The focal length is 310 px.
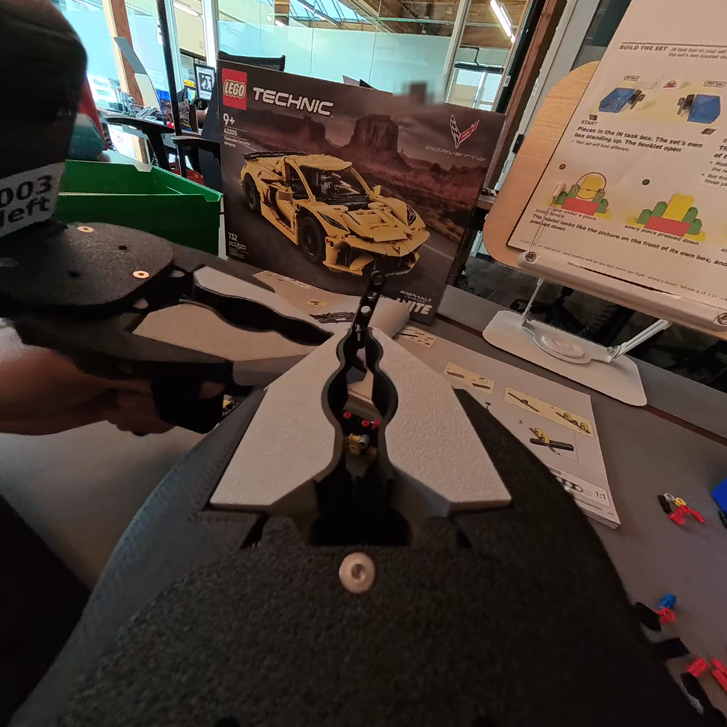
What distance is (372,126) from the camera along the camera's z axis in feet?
1.239

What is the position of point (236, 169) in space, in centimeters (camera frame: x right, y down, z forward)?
(-19.3, -29.4, 46.2)

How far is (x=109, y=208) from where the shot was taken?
0.382 m

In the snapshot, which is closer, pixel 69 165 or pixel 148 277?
pixel 148 277

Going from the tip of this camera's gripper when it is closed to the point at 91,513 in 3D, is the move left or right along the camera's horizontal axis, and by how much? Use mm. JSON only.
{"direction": "left", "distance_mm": 167}

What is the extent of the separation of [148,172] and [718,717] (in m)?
0.886

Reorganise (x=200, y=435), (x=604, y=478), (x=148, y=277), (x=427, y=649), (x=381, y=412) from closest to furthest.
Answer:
(x=427, y=649)
(x=381, y=412)
(x=148, y=277)
(x=200, y=435)
(x=604, y=478)

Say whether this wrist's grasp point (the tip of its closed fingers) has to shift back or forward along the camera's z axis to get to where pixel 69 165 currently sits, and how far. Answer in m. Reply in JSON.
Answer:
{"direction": "forward", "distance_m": 0.326}

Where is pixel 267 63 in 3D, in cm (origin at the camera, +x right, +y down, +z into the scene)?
(-36.2, -113.2, 115.2)

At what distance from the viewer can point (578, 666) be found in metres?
0.040

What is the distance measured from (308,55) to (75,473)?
17.825ft

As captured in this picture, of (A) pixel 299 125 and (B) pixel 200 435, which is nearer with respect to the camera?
(B) pixel 200 435

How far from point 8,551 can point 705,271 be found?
0.586 metres

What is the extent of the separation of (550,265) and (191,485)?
418 mm

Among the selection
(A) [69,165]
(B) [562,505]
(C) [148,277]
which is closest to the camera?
(B) [562,505]

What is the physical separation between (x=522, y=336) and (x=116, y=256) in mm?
518

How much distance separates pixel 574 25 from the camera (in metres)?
2.521

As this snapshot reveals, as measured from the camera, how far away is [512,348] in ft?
1.508

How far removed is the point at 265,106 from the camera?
16.04 inches

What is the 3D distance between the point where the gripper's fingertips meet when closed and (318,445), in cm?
8.4

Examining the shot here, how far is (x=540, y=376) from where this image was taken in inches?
16.08

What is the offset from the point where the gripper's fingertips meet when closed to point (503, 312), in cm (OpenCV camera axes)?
(26.3, -8.1, 41.9)

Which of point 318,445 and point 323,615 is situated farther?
point 318,445

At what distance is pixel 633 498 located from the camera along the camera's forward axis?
27.5 cm

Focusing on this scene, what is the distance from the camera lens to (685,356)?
2.010 meters

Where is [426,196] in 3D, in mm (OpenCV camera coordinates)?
(82, -215, 393)

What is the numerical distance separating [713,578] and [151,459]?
1.392 ft
